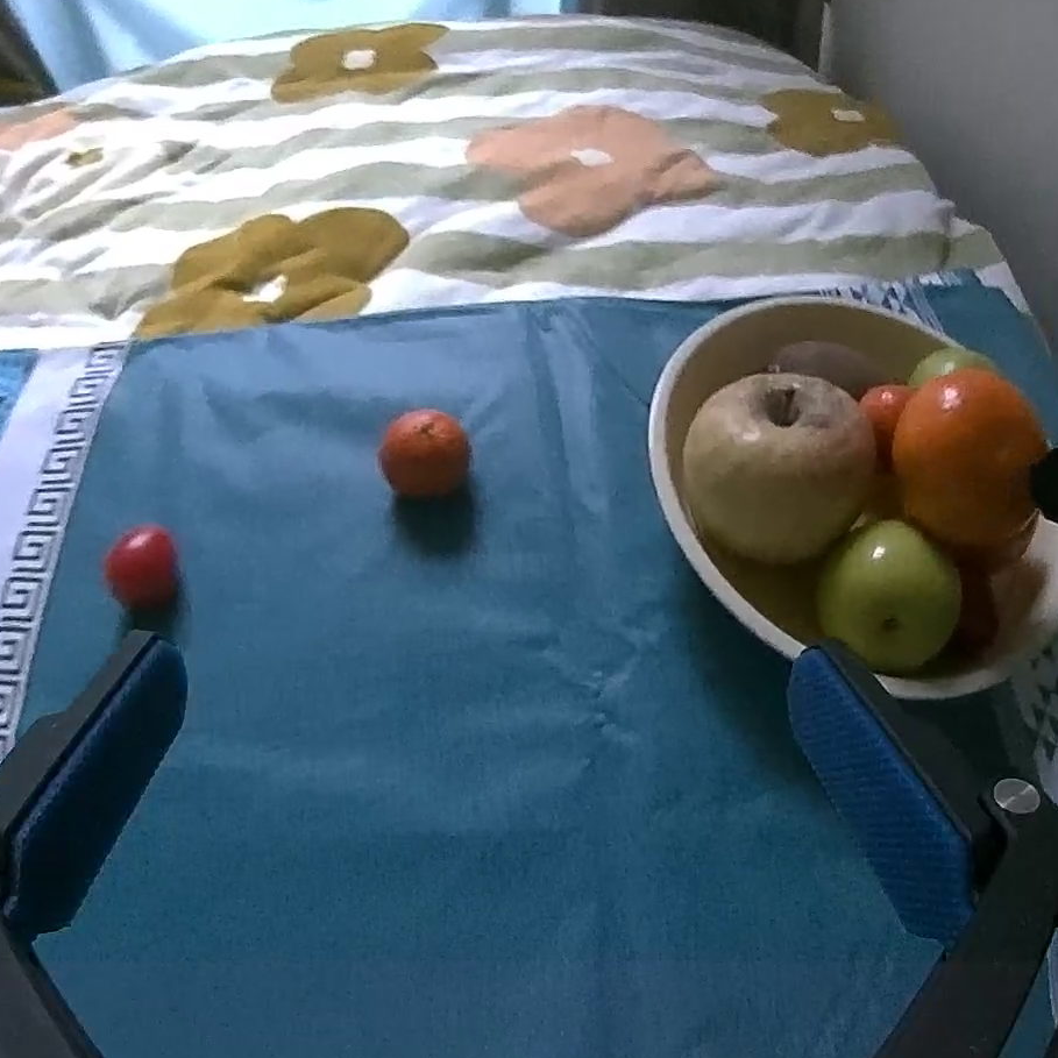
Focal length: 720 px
Moving the small red fruit @ (426, 445) over to the orange @ (970, 440) requires a horizontal shift in the frame to the right.
In this shot, the vertical image direction of the orange @ (970, 440) with respect to the teal cloth @ (484, 896) is up.
For the small red fruit @ (426, 445) versus the teal cloth @ (484, 896) in the camera frame, the vertical direction is up.
In this photo, the way the orange @ (970, 440) must go, left or right, to reach the teal cloth @ (484, 896) is left.
